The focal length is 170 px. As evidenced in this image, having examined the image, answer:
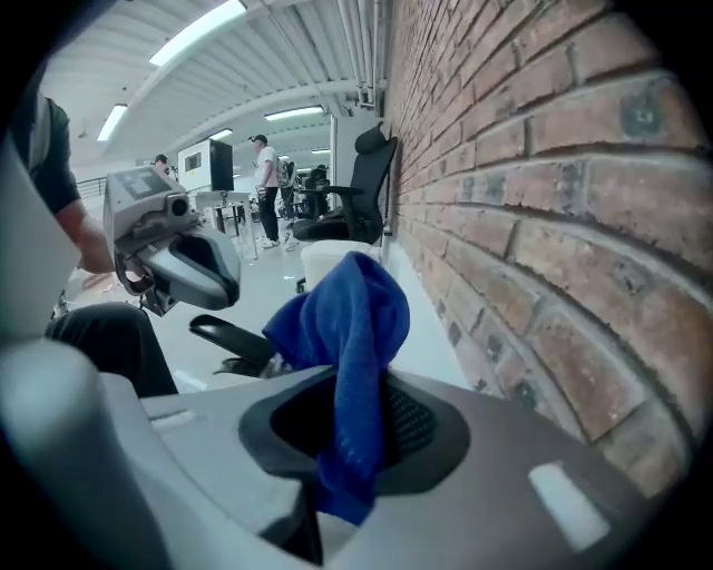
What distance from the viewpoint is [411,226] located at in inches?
26.34

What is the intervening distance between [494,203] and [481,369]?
22.5cm

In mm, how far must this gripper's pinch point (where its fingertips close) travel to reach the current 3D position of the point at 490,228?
242

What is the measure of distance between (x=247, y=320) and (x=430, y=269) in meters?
0.975

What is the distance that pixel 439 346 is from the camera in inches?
12.49

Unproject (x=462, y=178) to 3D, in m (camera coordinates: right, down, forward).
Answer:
(0.192, -0.194, 0.249)

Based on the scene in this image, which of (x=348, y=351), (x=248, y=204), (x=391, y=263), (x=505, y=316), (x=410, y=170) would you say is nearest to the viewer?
(x=348, y=351)

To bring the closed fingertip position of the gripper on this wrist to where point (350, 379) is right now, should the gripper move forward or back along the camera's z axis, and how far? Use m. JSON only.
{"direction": "back", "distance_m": 0.034}

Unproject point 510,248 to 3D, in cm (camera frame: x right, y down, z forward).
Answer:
(17.6, -4.1, 15.3)

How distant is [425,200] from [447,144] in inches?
7.87

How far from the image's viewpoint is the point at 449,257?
1.051 feet

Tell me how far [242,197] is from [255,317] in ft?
4.429

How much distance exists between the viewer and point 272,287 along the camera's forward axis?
1.215 metres

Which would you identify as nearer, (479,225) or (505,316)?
(505,316)

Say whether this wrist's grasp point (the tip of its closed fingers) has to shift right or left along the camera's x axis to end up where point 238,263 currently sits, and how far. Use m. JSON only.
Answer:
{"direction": "left", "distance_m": 0.109}

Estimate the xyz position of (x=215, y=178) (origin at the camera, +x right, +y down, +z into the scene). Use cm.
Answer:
(-122.7, -91.0, 104.2)

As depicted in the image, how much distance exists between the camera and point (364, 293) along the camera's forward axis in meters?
0.104

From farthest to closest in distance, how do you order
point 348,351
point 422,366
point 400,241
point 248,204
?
1. point 248,204
2. point 400,241
3. point 422,366
4. point 348,351

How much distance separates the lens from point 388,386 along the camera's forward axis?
0.248 ft

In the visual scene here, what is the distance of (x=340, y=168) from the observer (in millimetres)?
1515

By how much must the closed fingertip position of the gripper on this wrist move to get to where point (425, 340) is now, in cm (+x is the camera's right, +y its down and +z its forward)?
(17.2, 8.5, 28.1)

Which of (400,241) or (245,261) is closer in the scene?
(400,241)

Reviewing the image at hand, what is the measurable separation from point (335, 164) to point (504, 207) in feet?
5.926

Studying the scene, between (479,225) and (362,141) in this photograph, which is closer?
(479,225)

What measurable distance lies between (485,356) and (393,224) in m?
1.153

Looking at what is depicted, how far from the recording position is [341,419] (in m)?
0.063

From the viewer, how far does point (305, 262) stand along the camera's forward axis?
65.1cm
